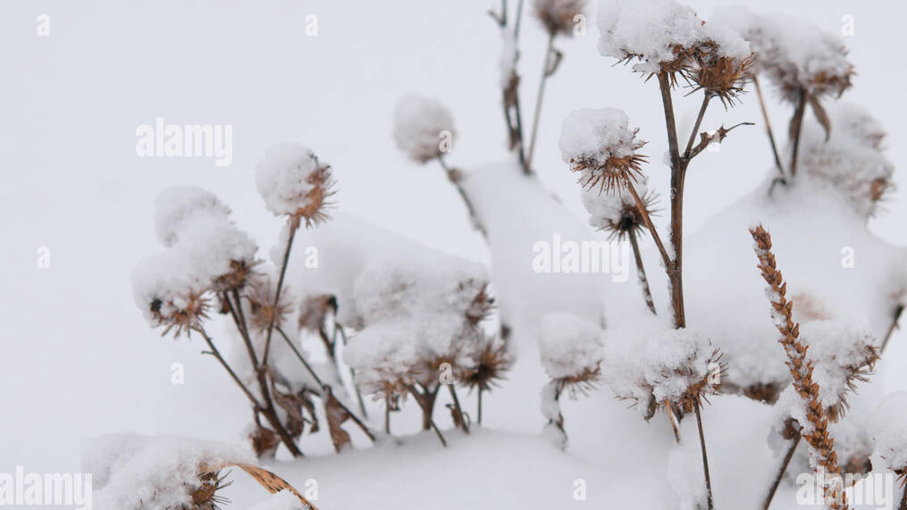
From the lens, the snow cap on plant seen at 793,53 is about 23.7 inches away.
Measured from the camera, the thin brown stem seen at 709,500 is 19.3 inches away.
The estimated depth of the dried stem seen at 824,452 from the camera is 16.5 inches.
